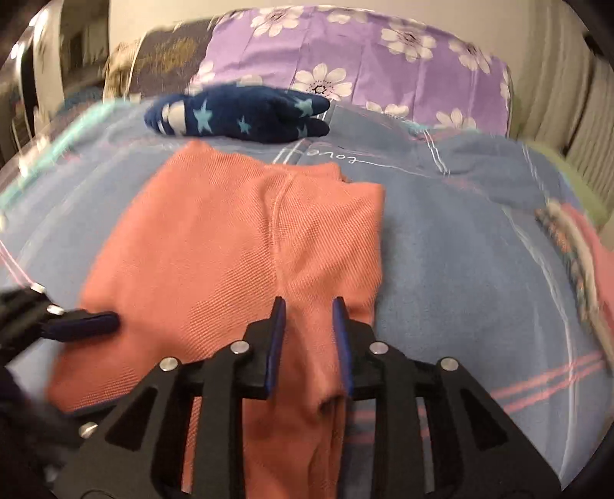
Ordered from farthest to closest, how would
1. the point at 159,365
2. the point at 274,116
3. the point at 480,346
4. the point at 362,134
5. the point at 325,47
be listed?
the point at 325,47
the point at 362,134
the point at 274,116
the point at 480,346
the point at 159,365

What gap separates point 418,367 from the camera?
69 mm

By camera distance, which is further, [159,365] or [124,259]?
[124,259]

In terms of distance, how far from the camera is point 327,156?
0.287m

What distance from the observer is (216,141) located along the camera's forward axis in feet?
1.038

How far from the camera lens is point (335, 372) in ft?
0.305

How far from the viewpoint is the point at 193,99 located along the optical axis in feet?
1.046

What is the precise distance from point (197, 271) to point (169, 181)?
10.0 cm

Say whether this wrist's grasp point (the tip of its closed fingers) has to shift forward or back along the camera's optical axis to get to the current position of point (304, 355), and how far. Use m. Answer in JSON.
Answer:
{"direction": "back", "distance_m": 0.024}

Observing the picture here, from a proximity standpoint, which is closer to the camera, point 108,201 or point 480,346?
point 480,346

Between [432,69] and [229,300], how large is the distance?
1.099 m

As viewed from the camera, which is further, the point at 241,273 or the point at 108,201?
the point at 108,201

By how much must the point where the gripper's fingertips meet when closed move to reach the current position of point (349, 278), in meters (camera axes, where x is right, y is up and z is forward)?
(0.023, 0.016, 0.007)

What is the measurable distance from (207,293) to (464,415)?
134mm

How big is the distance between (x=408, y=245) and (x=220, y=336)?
153mm

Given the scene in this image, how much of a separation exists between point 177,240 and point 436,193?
0.264 meters

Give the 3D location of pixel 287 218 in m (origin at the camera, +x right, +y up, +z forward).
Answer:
(-0.015, 0.018, 0.169)

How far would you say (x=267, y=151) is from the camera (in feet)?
0.947

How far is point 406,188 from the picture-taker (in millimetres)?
243

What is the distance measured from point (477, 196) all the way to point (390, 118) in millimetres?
472

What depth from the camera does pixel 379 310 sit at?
0.462ft

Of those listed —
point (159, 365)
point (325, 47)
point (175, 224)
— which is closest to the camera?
point (159, 365)

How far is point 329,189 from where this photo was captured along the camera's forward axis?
18.8 cm

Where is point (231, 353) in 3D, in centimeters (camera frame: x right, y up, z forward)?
(-2.7, -3.9, 7.3)

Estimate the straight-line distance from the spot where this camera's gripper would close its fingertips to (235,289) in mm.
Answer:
44

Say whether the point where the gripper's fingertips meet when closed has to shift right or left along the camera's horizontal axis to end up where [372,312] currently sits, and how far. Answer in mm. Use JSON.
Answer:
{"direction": "right", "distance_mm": 37}

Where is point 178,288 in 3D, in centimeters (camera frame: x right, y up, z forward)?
(-7.7, -2.7, 12.4)
